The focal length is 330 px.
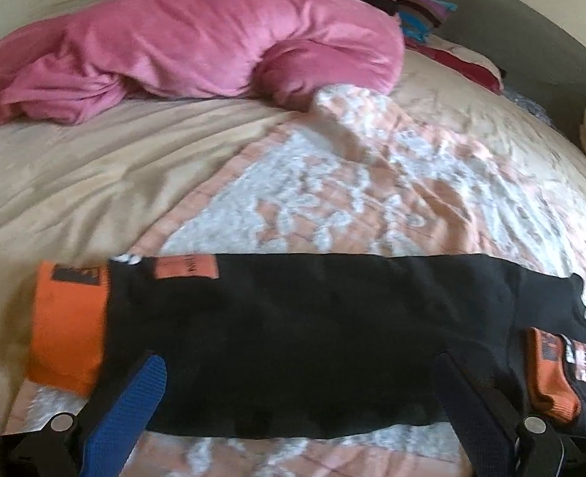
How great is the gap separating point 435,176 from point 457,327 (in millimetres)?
249

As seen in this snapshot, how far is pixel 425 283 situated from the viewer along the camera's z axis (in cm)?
24.0

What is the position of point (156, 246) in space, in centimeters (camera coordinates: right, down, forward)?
(-10.1, 0.5, 22.9)

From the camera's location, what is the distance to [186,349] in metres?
0.166

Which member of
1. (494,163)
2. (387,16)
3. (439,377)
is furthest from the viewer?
(387,16)

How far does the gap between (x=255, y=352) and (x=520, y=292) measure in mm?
253

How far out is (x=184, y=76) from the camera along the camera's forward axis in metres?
0.366

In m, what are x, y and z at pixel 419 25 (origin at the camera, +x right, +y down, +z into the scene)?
(0.633, -1.098, 1.330)

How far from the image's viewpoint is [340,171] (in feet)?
1.119

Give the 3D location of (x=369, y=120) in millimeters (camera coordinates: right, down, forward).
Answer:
(113, -177, 457)

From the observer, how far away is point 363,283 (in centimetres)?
23.2

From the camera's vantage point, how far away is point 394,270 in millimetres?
244

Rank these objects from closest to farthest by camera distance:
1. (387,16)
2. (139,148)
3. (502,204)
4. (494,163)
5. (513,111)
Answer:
(139,148) < (502,204) < (494,163) < (387,16) < (513,111)

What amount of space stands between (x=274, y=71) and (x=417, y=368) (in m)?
0.430

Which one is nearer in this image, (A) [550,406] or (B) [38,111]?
(A) [550,406]

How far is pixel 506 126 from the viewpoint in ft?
2.779

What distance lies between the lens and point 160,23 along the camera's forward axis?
31.8cm

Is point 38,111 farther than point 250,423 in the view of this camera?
Yes

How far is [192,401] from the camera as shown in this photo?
0.484 ft

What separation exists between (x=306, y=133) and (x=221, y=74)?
5.73 inches

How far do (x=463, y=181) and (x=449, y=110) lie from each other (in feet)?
1.356

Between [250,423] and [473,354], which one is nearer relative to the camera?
[250,423]

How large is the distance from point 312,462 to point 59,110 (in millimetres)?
444
